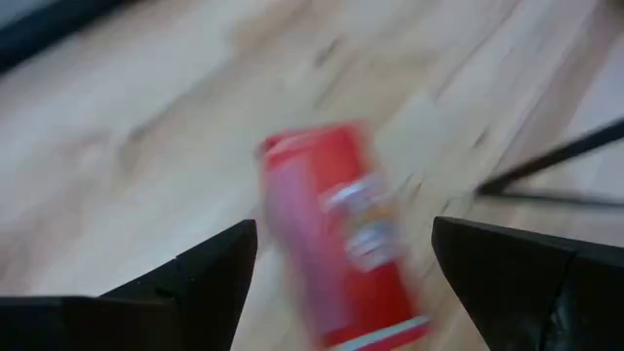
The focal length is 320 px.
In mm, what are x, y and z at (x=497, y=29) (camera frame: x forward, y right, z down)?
(378, 222, -180)

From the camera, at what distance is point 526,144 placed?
1.043 ft

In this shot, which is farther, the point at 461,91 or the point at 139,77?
the point at 461,91

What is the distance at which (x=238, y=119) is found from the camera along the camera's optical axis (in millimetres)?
268

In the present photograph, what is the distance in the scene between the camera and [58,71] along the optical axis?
9.87 inches

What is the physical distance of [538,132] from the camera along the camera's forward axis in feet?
1.07

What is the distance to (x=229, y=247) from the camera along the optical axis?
0.275 ft

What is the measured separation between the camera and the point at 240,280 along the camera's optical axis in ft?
0.30

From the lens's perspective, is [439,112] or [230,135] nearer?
[230,135]

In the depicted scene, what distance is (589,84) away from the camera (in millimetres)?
364

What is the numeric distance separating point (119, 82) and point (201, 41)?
0.264 ft

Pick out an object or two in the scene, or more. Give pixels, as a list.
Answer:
- box (335, 234)

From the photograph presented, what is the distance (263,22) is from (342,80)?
0.10 meters

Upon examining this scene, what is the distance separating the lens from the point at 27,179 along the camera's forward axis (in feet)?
0.71

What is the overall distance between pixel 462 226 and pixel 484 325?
0.03 m

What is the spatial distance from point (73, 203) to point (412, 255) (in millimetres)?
252

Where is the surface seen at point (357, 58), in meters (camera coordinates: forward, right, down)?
(0.321, 0.044, -0.123)
